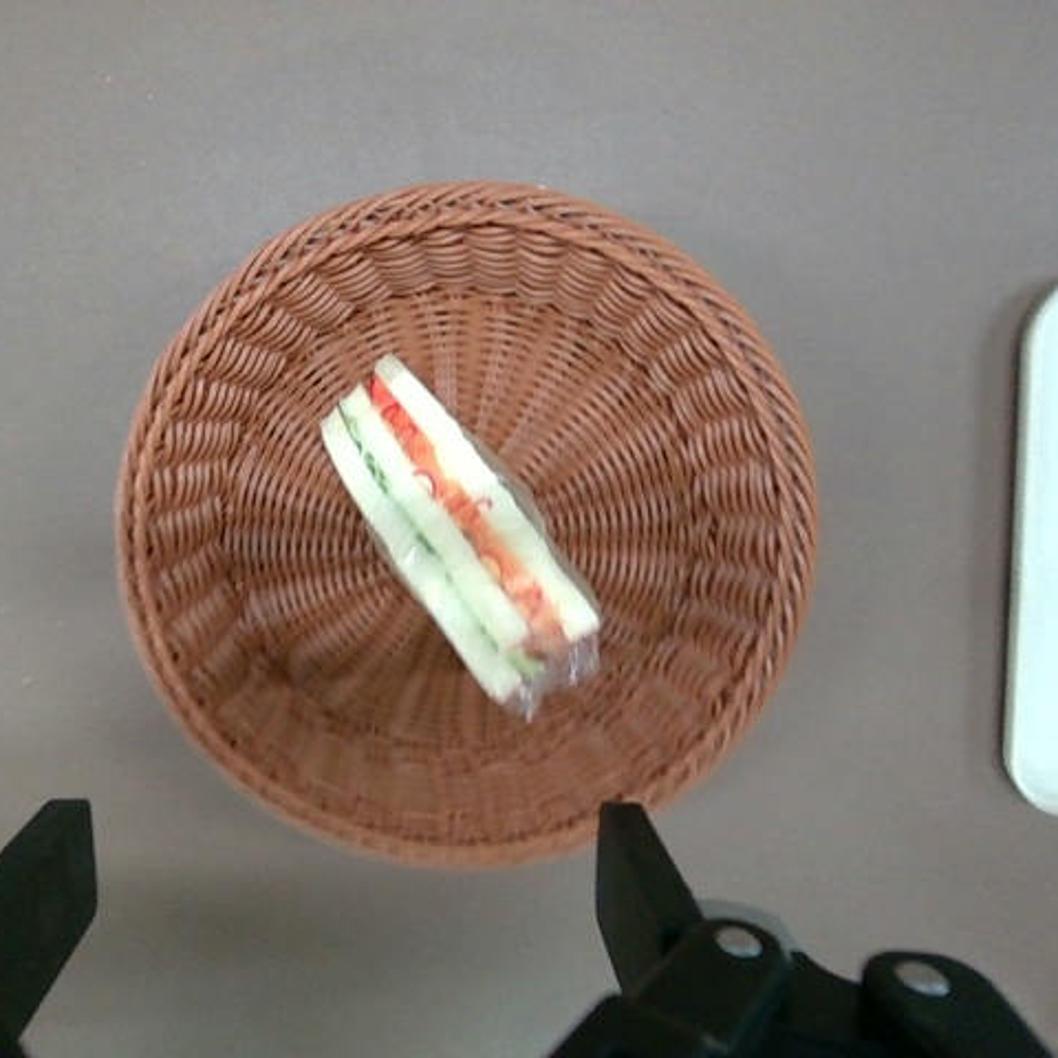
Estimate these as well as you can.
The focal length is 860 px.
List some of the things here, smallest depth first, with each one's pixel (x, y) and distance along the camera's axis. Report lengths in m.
1. wrapped sandwich: [470, 545]; 0.308 m
2. brown wicker basket: [655, 430]; 0.387 m

